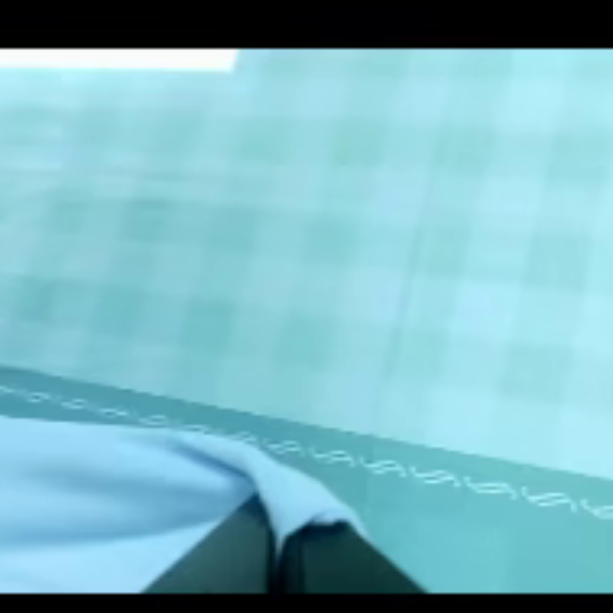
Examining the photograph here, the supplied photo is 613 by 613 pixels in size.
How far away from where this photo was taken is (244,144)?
0.606 metres

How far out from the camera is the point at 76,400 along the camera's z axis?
0.574m

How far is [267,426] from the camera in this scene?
1.738ft

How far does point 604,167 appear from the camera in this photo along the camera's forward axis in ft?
1.725

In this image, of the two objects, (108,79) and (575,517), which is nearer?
(575,517)

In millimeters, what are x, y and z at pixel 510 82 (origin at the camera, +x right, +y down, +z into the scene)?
(149, -163, 566)

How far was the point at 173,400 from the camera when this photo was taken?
1.821ft

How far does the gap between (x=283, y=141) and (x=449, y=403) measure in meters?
0.246

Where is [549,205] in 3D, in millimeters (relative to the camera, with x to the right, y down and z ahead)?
(167, -68, 526)

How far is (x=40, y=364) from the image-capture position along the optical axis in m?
0.592

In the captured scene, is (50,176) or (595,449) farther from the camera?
(50,176)

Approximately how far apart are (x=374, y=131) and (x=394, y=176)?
4.3 cm

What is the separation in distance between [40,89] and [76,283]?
0.201 m

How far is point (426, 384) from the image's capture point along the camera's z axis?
50.9cm

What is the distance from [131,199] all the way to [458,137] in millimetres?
265

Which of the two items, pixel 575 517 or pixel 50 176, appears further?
pixel 50 176

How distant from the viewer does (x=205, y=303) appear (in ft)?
1.876

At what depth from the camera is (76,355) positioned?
0.587 metres

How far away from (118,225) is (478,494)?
1.157ft

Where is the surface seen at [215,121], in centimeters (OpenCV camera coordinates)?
(-7.5, -15.2, 62.1)

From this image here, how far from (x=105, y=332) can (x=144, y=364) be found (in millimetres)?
46
